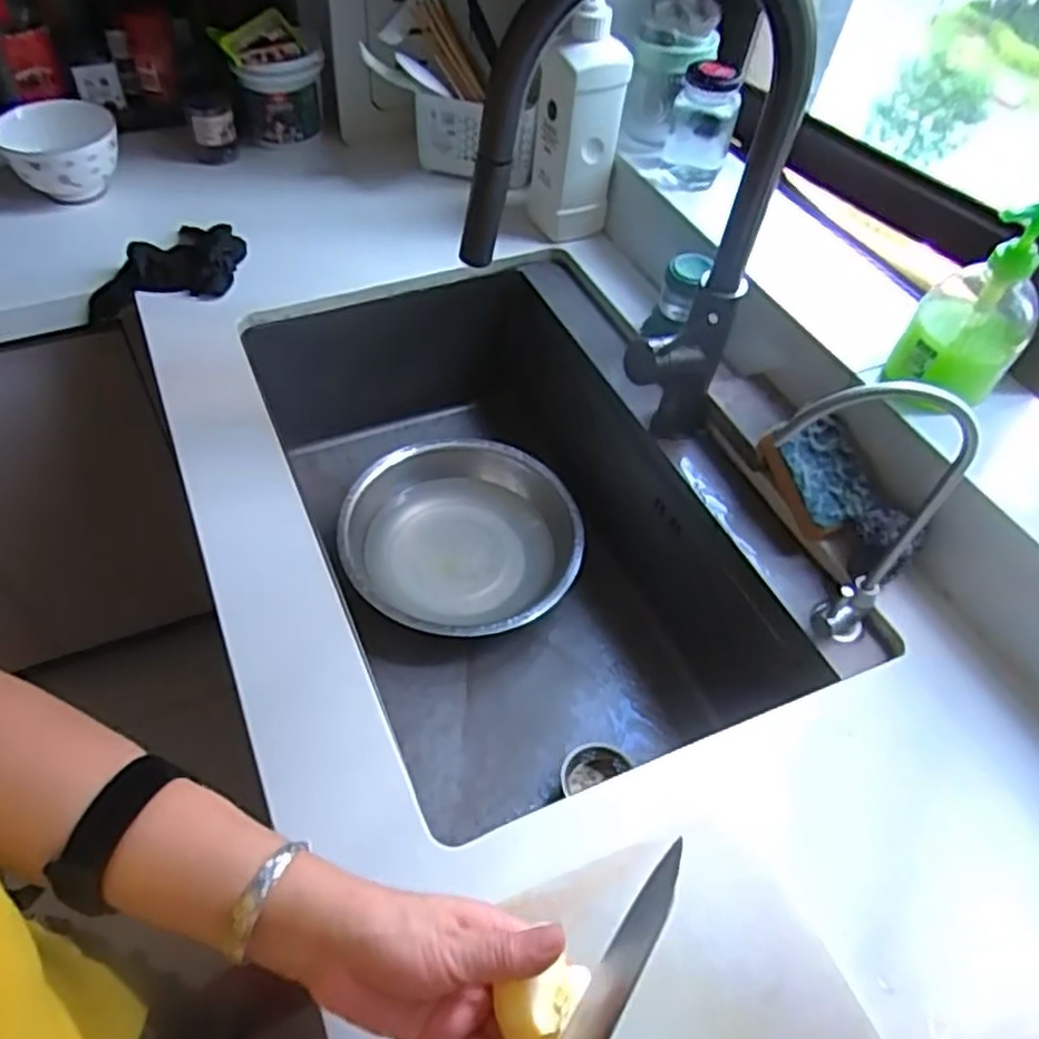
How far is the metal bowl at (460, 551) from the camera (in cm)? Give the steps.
Opposite edges: (336, 539), (584, 539)
True size: about 29.6 cm
Size in pixels = 584 - 336 = 248 px
Focal length: about 750 px
Distance = focal length * true size / size in pixels = 750 * 29.6 / 248 = 89.5 cm
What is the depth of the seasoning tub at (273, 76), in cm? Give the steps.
Opposite edges: (256, 15), (301, 143)
True size: about 18.9 cm
Size in pixels = sqrt((301 - 256)^2 + (143 - 15)^2) = 136 px
Distance = focal length * true size / size in pixels = 750 * 18.9 / 136 = 104.2 cm
